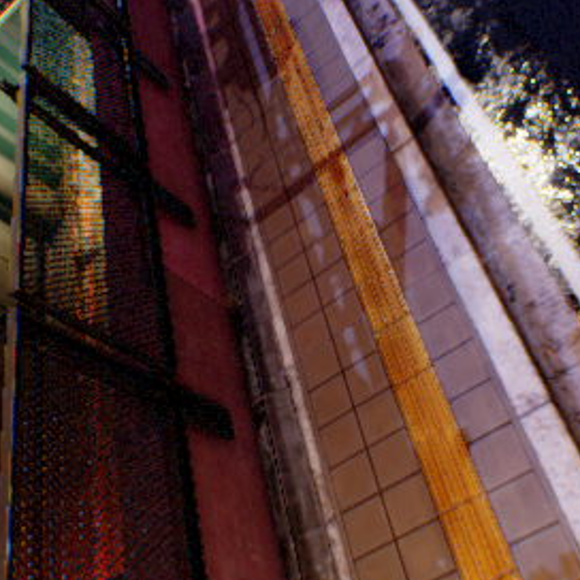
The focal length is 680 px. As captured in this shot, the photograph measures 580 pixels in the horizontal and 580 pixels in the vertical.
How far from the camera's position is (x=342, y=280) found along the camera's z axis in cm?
561

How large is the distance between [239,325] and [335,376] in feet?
4.07

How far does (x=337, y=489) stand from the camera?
463 cm

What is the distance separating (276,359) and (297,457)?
94cm

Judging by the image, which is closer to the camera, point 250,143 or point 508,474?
point 508,474

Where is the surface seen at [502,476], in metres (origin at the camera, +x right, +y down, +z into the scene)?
(1.30, 1.15, 3.94)

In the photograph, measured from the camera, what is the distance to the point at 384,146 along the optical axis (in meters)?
6.08

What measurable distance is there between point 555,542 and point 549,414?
77 cm

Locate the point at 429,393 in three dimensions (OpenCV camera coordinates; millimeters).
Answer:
(971, 728, 4551)

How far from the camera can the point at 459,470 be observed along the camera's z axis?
4.13 m

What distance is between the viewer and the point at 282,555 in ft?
15.1

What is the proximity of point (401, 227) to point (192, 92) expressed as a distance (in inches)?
163

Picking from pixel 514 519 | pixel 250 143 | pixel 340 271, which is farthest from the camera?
pixel 250 143

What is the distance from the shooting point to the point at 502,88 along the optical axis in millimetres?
5835

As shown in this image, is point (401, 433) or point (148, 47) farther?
point (148, 47)

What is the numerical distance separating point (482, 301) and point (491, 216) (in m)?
0.89

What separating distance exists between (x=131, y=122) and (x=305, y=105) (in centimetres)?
176

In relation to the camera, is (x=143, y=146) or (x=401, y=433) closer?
(x=401, y=433)

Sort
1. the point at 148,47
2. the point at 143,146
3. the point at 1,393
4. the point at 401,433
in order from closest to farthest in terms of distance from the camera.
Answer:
the point at 401,433 → the point at 143,146 → the point at 148,47 → the point at 1,393

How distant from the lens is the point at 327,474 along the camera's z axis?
15.6 ft

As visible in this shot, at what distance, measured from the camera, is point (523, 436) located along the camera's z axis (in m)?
3.98

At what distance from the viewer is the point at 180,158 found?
7321 mm

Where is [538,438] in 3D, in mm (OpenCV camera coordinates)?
(1510, 907, 3917)
